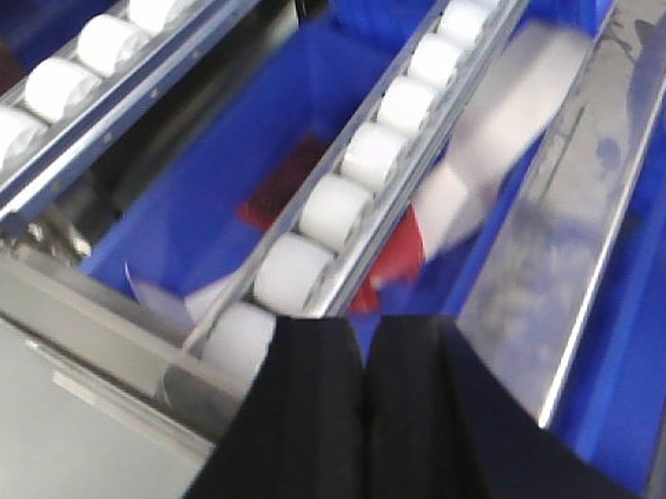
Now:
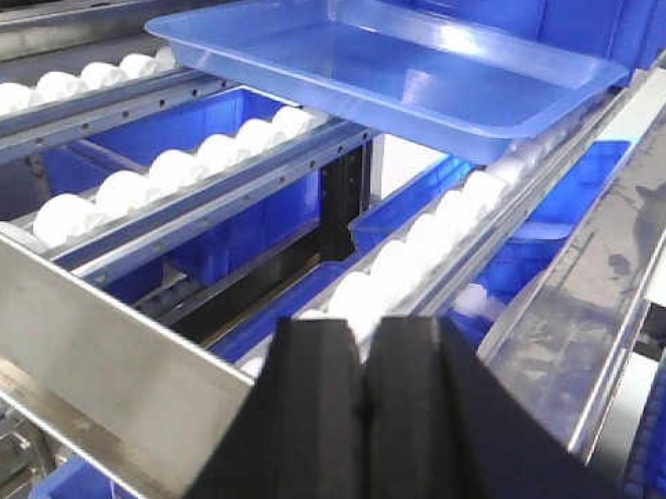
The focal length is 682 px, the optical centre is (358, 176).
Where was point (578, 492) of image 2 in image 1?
on the gripper
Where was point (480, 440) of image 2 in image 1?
on the gripper
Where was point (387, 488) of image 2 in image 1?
on the gripper
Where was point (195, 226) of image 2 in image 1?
[144, 98]
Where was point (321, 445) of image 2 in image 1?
on the gripper
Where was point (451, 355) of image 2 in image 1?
on the gripper
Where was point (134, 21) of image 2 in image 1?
out of view
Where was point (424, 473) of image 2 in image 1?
on the gripper
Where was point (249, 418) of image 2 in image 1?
on the gripper
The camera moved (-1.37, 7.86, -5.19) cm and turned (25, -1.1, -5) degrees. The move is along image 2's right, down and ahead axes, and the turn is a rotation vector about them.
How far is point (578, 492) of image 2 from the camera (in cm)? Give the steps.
In image 1: it moves with the camera, so can't triangulate
Depth by eye ≈ 6.8 cm
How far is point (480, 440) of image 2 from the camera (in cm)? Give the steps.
In image 1: it moves with the camera, so can't triangulate
Depth by eye ≈ 7.7 cm
